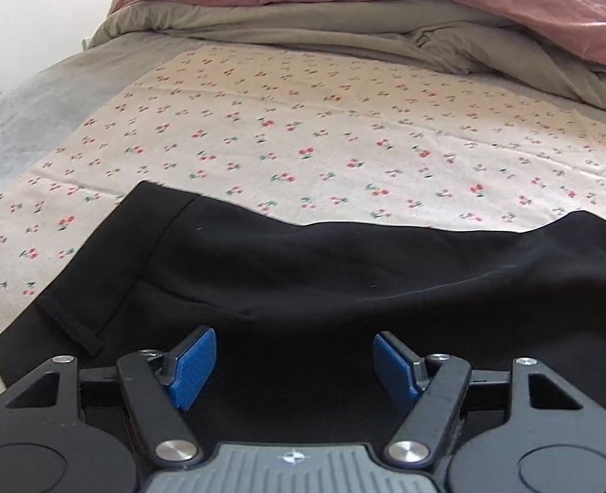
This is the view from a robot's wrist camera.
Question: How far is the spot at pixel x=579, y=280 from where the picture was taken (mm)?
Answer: The camera is 204 mm from the spot at pixel x=579, y=280.

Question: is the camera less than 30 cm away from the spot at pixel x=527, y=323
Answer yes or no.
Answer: yes

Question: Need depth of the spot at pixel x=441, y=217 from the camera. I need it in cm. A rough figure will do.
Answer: Close to 28 cm.

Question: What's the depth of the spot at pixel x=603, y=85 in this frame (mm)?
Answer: Looks like 434 mm.

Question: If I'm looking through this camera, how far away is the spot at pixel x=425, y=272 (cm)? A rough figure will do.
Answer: Maybe 21 cm.

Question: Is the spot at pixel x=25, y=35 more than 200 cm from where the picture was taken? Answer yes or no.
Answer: no

